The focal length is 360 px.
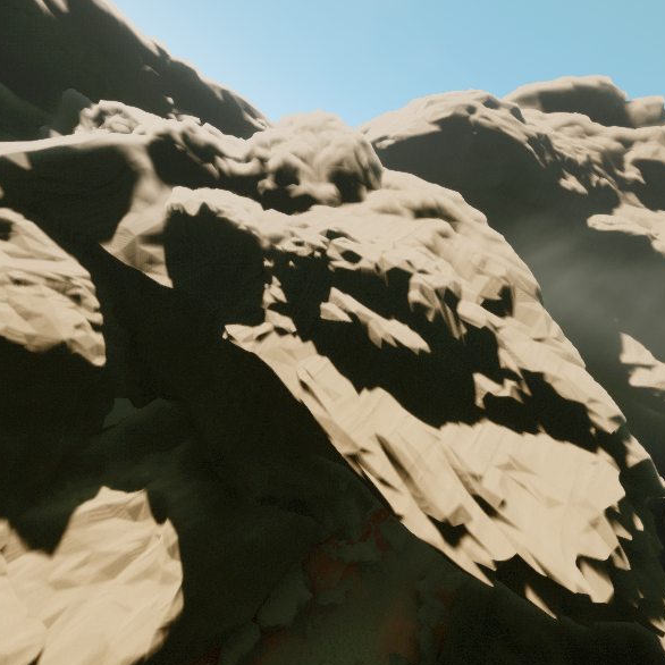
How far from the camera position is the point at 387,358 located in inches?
659

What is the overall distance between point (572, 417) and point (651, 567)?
6.11 metres

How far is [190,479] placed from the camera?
17803mm

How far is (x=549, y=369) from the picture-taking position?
16903 millimetres

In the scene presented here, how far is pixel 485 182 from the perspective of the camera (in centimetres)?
6105

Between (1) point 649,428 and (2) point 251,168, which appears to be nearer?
(2) point 251,168

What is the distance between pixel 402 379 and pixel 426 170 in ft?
188

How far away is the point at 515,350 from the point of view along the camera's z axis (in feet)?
57.8

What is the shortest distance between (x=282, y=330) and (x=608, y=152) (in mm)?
81480

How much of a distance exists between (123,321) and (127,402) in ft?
134

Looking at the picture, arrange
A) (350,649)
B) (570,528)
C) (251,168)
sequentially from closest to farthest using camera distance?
(570,528)
(350,649)
(251,168)

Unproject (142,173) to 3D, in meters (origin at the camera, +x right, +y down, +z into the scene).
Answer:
(-11.62, -9.72, 22.61)

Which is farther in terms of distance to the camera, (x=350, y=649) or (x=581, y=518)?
(x=350, y=649)

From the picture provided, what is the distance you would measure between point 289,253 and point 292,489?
12292 millimetres

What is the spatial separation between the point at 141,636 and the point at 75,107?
3960 centimetres

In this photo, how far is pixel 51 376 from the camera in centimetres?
1549

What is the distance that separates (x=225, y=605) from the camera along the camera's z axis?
631 inches

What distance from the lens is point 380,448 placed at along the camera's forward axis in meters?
14.1

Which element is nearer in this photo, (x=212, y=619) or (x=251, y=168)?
(x=212, y=619)

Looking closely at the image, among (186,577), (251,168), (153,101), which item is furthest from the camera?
(153,101)

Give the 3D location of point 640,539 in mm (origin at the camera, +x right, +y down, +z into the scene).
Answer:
(12018, 8090, 13832)

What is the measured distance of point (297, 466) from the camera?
18.5 metres

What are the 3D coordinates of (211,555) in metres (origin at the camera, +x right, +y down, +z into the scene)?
(-5.54, 10.24, 16.37)
